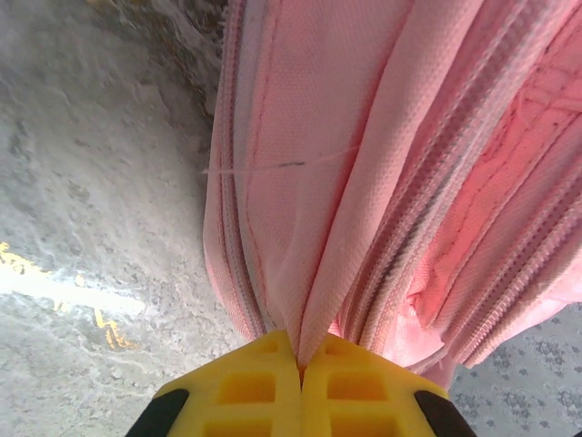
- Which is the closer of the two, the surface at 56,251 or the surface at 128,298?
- The surface at 56,251
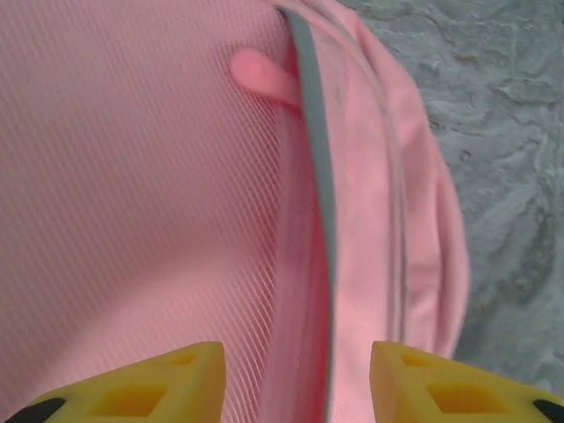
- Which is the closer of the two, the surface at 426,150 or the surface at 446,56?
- The surface at 426,150
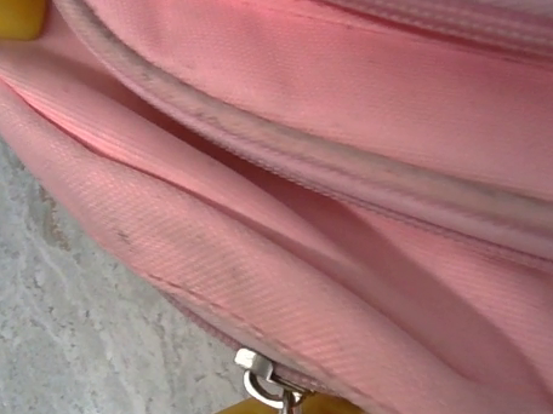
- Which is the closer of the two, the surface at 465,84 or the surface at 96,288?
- The surface at 465,84
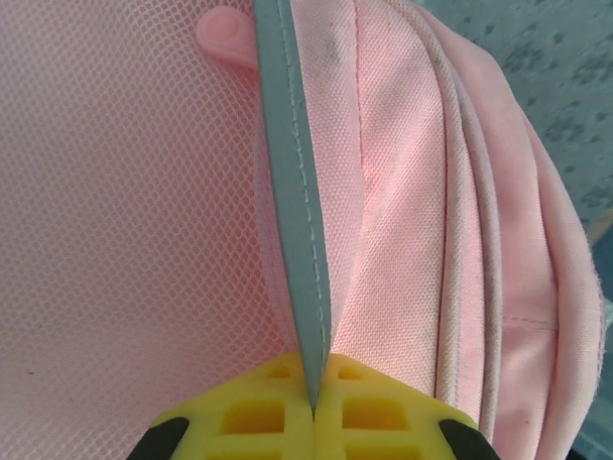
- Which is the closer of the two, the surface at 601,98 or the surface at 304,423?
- The surface at 304,423
